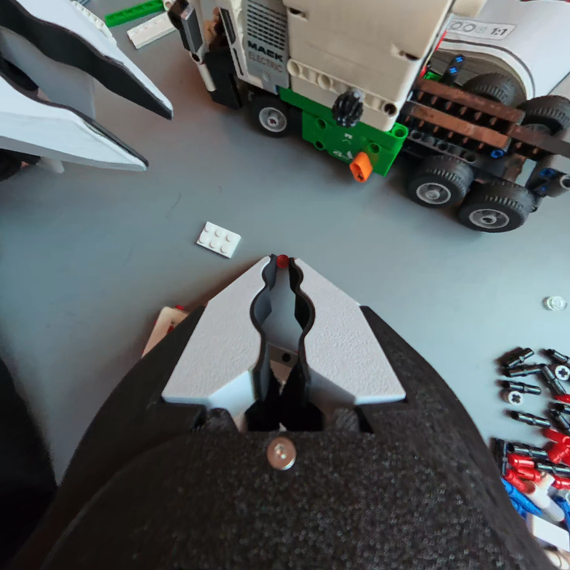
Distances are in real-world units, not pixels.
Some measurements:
[INFO] the point at (475, 232) to the point at (330, 340) straight line: 133 mm
[INFO] depth gap the point at (475, 232) vs the point at (284, 467): 101 mm
[INFO] sensor-to-point at (196, 187) distance: 168 mm
[INFO] depth offset the point at (81, 295) relative to the point at (40, 566): 122 mm
[INFO] depth to the point at (62, 242): 169 mm
